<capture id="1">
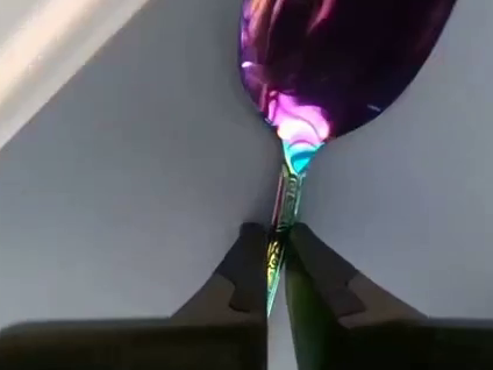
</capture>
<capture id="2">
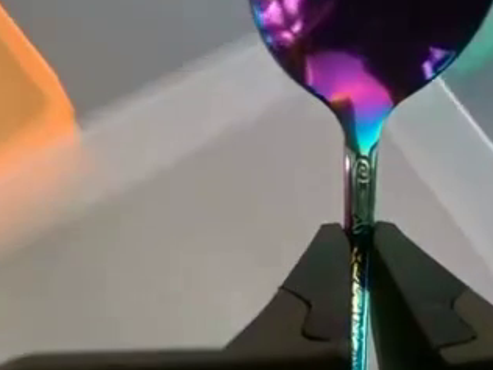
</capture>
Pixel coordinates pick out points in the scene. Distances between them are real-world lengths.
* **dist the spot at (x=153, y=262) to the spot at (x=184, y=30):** 0.145 metres
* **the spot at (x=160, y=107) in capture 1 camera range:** 0.088 metres
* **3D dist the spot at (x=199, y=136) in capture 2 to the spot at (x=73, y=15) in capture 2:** 0.115 metres
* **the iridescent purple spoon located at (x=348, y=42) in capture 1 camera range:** 0.081 metres
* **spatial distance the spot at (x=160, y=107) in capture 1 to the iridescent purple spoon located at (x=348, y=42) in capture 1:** 0.044 metres
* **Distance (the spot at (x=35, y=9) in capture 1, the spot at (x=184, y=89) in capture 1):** 0.035 metres
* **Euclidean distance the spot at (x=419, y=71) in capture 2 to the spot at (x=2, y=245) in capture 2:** 0.248 metres
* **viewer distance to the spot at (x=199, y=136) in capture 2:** 0.295 metres
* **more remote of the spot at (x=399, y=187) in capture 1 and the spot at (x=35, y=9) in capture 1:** the spot at (x=399, y=187) in capture 1
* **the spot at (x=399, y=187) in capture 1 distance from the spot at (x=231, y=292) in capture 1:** 0.059 metres
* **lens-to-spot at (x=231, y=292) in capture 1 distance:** 0.067 metres
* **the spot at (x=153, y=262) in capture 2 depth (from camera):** 0.271 metres
